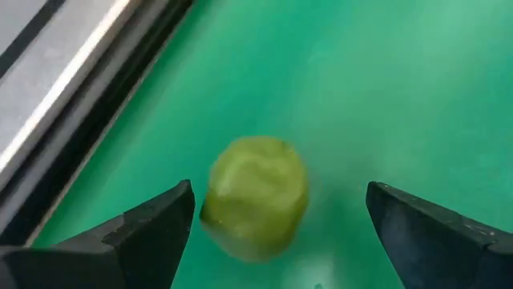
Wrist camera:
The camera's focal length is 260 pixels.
The left-right offset of the lime at (256, 197) with respect to the end effector is 1 cm left.
